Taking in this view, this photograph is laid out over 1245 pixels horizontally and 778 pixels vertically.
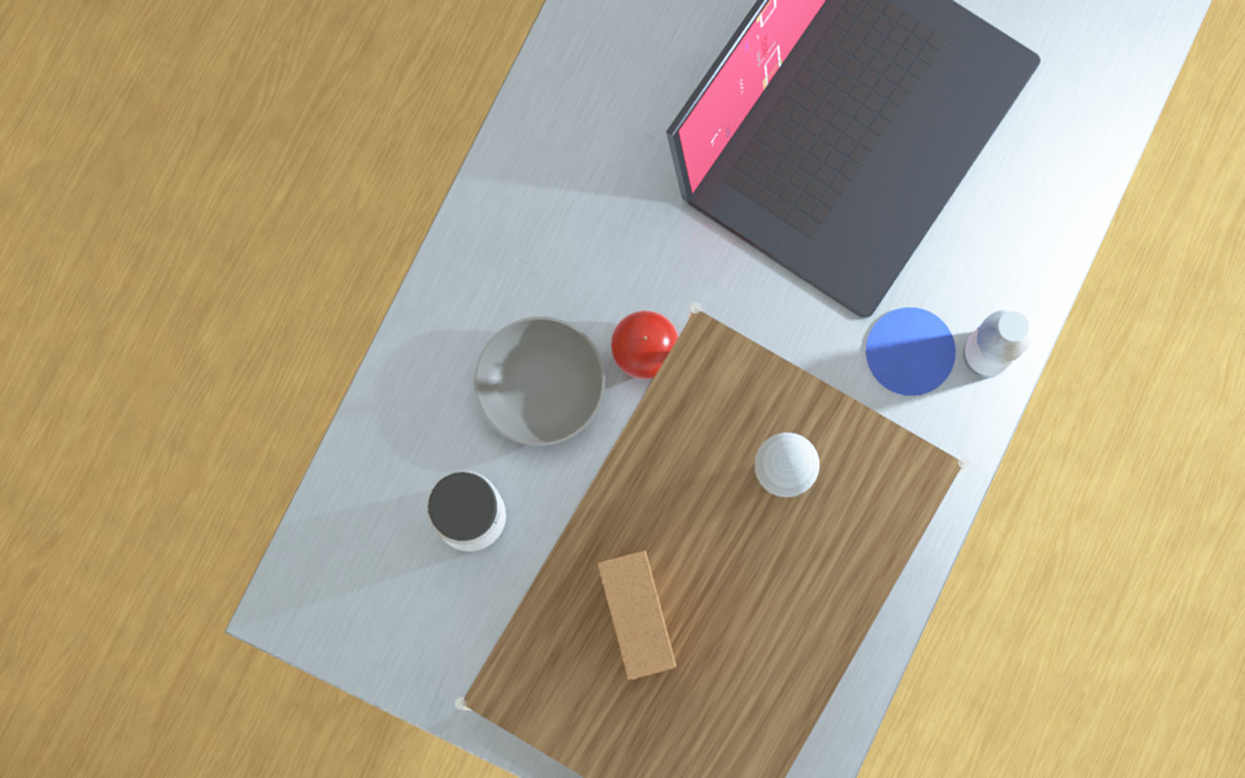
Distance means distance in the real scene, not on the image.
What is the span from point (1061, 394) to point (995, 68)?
2.927 ft

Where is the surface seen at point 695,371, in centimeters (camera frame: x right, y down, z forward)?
(6.6, -1.5, 190.8)

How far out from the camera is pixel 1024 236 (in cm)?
223.0

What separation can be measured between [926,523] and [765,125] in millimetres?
545

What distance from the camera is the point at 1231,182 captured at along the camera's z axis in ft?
10.112

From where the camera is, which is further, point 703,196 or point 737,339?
point 703,196

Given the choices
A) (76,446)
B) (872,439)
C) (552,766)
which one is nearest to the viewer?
(872,439)

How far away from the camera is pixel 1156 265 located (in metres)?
3.063

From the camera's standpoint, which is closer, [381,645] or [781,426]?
[781,426]

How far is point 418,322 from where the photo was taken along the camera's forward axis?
2.218 metres

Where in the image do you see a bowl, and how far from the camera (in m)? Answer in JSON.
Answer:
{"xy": [539, 380], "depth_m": 2.204}

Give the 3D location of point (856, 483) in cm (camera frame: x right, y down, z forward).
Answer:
(20.9, 8.5, 189.2)

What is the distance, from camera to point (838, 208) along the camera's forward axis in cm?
222.4

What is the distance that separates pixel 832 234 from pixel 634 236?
0.208m

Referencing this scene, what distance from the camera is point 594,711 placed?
1861 millimetres

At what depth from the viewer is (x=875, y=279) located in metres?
2.212

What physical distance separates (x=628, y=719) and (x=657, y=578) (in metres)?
0.126

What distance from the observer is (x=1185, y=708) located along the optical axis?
2.964 meters

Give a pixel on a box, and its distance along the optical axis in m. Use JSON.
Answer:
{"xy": [636, 615], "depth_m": 1.815}
